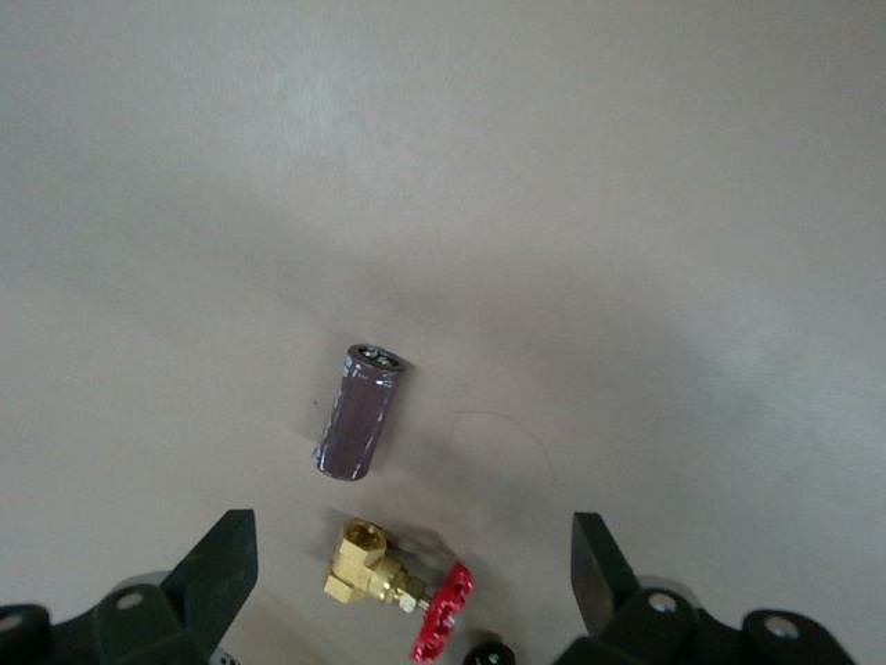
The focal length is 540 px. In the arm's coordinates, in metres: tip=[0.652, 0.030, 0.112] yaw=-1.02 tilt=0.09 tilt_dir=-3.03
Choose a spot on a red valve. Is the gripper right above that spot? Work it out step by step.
Red valve: pixel (447, 603)
Where the gripper would land: (436, 419)
Offset right in the image ≈ 0.006 m
Offset up in the image ≈ -0.079 m
Image right, in the arm's axes = (cos(yaw), sin(yaw)) = (cos(-1.02), sin(-1.02)) = (0.523, -0.852)
Image up, in the arm's axes = (-sin(yaw), cos(yaw)) = (0.852, 0.523)
Move = offset right × image right + offset up × image up = 0.006 × (0.523, -0.852) + (-0.079) × (0.852, 0.523) = (-0.064, -0.046) m
New position = tip + move = (0.652, 0.030) + (-0.064, -0.046) = (0.588, -0.016) m
Length of the move = √((-0.064)² + (-0.046)²) = 0.079 m
Lined up (within 0.02 m)? 0.079 ≥ 0.02, so no
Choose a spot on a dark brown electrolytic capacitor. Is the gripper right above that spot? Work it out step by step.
Dark brown electrolytic capacitor: pixel (374, 370)
Where the gripper would land: (436, 419)
Offset right in the image ≈ -0.027 m
Offset up in the image ≈ 0.033 m
Image right, in the arm's axes = (cos(yaw), sin(yaw)) = (cos(-1.02), sin(-1.02)) = (0.523, -0.852)
Image up, in the arm's axes = (-sin(yaw), cos(yaw)) = (0.852, 0.523)
Move = offset right × image right + offset up × image up = -0.027 × (0.523, -0.852) + 0.033 × (0.852, 0.523) = (0.014, 0.040) m
New position = tip + move = (0.652, 0.030) + (0.014, 0.040) = (0.666, 0.070) m
Length of the move = √(0.014² + 0.040²) = 0.042 m
Lined up (within 0.02 m)? 0.042 ≥ 0.02, so no
